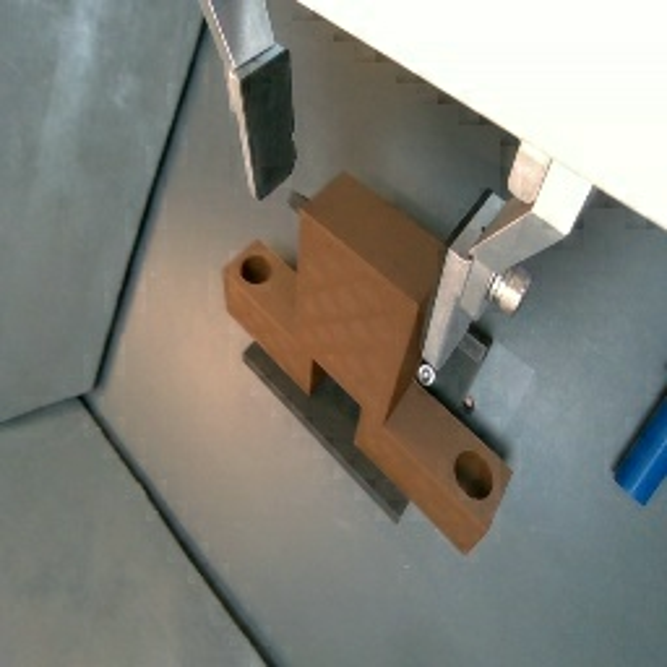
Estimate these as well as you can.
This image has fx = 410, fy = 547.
<question>How far does the camera sit from the spot at pixel <144, 74>?</question>
<answer>30.1 centimeters</answer>
<question>Of the two, the spot at pixel <326, 519> and the spot at pixel <131, 402>, which is closest to the camera?</question>
<answer>the spot at pixel <326, 519></answer>
<question>In this picture, how far from the camera is the spot at pixel <74, 290>?</question>
<answer>33.9 centimeters</answer>
<question>Give me the depth of the spot at pixel <329, 610>.</question>
<answer>27.8 centimeters</answer>
<question>distance from camera to the spot at pixel <157, 165>?</question>
<answer>32.4 centimeters</answer>
<question>Find the depth of the spot at pixel <259, 100>.</question>
<answer>14.2 centimeters</answer>
